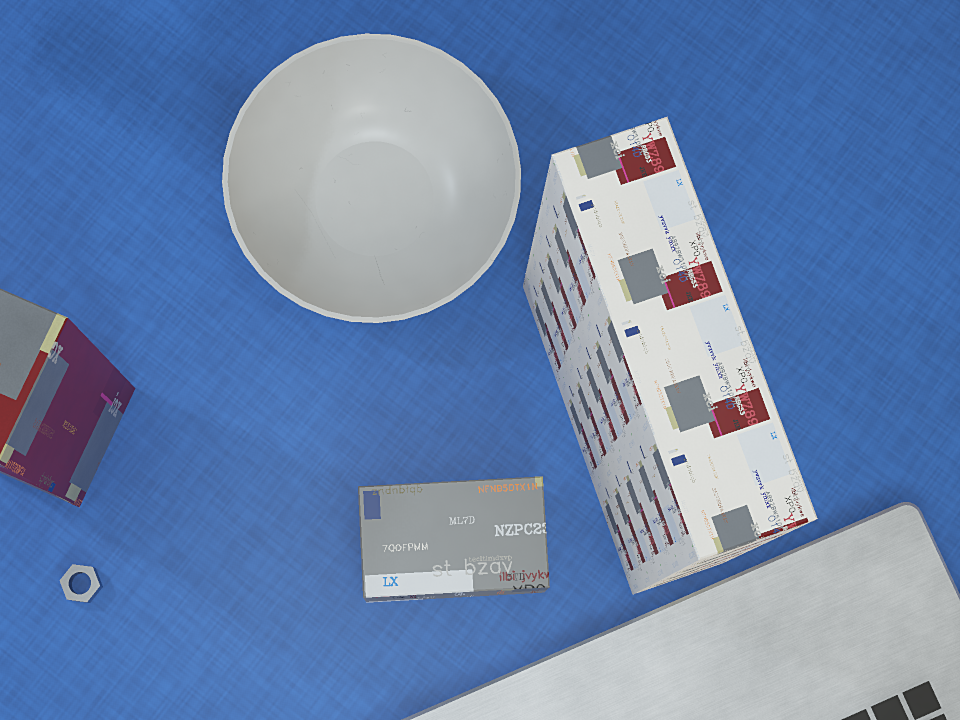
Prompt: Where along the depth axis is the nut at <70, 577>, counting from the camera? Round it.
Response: I'd estimate 106 centimeters.

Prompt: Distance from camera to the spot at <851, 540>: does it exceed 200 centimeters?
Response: no

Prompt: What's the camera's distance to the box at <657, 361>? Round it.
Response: It's roughly 82 centimeters from the lens.

